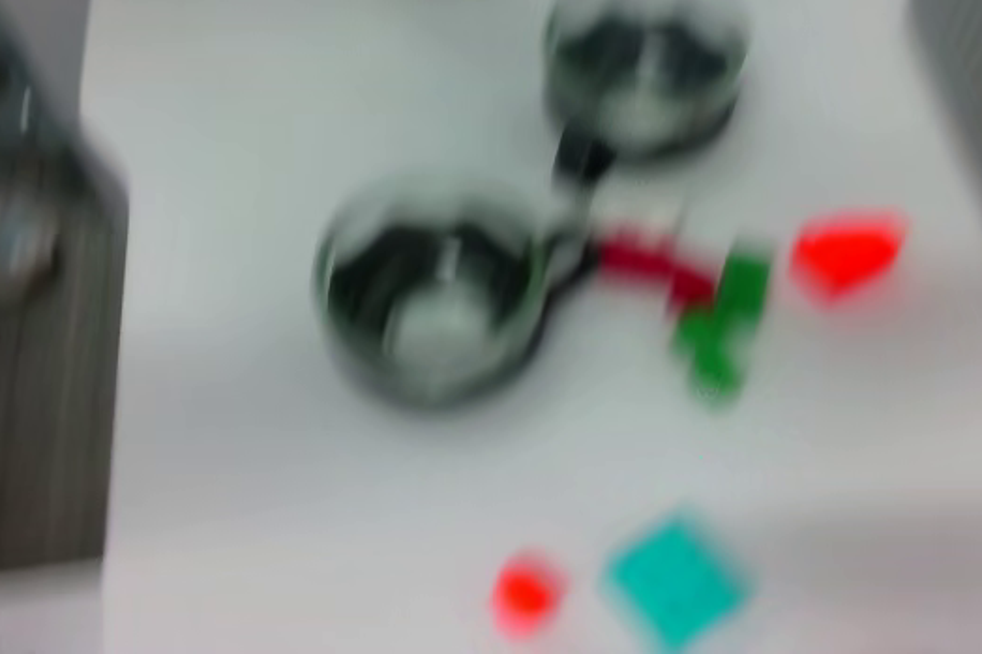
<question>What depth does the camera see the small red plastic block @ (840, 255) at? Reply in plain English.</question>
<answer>The camera sees the small red plastic block @ (840, 255) at a depth of 430mm.</answer>
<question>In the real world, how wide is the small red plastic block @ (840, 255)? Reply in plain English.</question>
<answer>The breadth of the small red plastic block @ (840, 255) is about 38mm.</answer>
